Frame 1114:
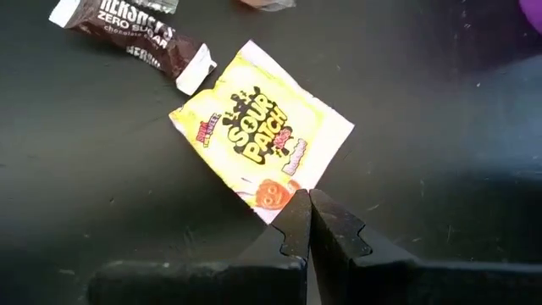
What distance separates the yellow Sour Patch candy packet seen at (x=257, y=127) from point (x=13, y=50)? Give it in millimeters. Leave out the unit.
126
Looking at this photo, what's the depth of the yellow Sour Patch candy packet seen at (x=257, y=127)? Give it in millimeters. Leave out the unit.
147
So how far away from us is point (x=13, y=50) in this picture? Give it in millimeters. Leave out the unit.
135
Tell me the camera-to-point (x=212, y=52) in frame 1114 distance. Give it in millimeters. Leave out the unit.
159
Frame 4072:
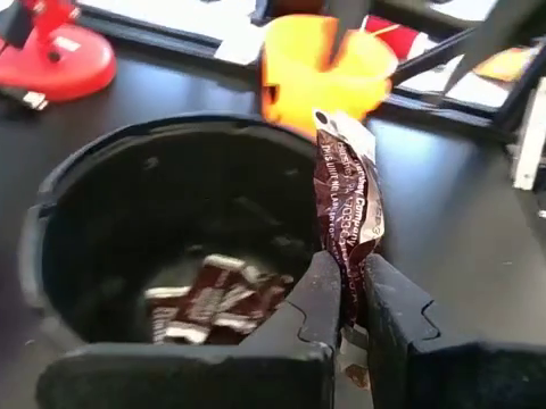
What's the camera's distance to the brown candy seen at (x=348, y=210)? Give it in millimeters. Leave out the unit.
105
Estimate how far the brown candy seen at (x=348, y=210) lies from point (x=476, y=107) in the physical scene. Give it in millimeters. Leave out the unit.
563
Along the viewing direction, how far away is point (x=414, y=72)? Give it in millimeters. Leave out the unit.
497
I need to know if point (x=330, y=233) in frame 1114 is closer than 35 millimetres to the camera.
no
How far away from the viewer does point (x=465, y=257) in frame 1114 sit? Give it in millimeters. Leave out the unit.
205
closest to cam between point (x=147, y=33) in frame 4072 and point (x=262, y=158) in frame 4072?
point (x=262, y=158) in frame 4072
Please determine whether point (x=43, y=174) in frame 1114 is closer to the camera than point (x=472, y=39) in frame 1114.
yes
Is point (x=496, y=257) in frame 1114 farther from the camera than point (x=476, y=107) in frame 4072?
no
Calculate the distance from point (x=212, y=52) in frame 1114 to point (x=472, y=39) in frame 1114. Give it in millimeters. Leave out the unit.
200
